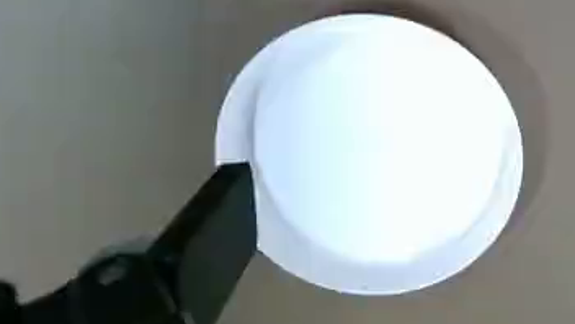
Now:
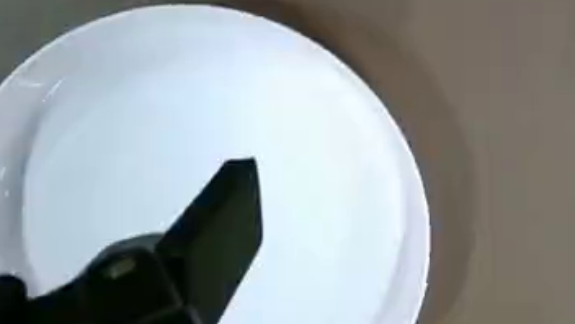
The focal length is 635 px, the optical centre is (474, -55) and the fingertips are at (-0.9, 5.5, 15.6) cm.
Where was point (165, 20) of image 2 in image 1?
[338, 26]
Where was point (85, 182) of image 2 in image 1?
[292, 135]
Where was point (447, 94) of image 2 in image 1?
[533, 63]
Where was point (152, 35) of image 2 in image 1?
[331, 35]
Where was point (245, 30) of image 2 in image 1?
[394, 29]
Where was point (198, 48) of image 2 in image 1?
[362, 41]
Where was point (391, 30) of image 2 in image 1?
[493, 22]
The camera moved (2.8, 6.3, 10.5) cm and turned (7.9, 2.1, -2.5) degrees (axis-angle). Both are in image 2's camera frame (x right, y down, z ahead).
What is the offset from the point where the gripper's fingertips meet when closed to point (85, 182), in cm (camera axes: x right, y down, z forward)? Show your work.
Match in image 1: (292, 135)
Lens distortion: small
Corrected for the turn = (292, 135) rotated by (-7.9, -2.1, 2.5) degrees = (245, 229)
Shift in x = 245 - 85 = 160 px
Pixels from centre = 245 - 474 = -229 px
Depth = (focal length × move right - pixels from centre × move ahead) / shift = (635 × 2.8 - (-229) × 10.5) / 160 = (1778 - (-2404.5)) / 160 = 4182.5 / 160 = 26.1 cm
Right of the camera ≈ -16.2 cm
Down from the camera ≈ 9.9 cm
Offset = (right, down, depth) - fingertips = (-16.2, 9.9, 26.1) - (-0.9, 5.5, 15.6) = (-15.3, 4.4, 10.5) cm
Would closing now pinch that exact spot? no
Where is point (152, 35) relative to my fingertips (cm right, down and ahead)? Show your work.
Match in image 1: (331, 35)
Lens distortion: small
Corrected for the turn = (331, 35) rotated by (-7.9, -2.1, 2.5) degrees = (296, 121)
Shift in x = 296 - 152 = 144 px
Pixels from centre = 296 - 474 = -178 px
Depth = (focal length × move right - pixels from centre × move ahead) / shift = (635 × 2.8 - (-178) × 10.5) / 144 = (1778 - (-1869)) / 144 = 3647 / 144 = 25.3 cm
Right of the camera = (x - centre x) × depth / focal length = (152 - 474) × 25.3 / 635 = -12.8 cm
Down from the camera = (y - centre y) × depth / focal length = (35 - (-55)) × 25.3 / 635 = 3.6 cm
Offset = (right, down, depth) - fingertips = (-12.8, 3.6, 25.3) - (-0.9, 5.5, 15.6) = (-11.9, -1.9, 9.7) cm
Would closing now pinch that exact spot? no
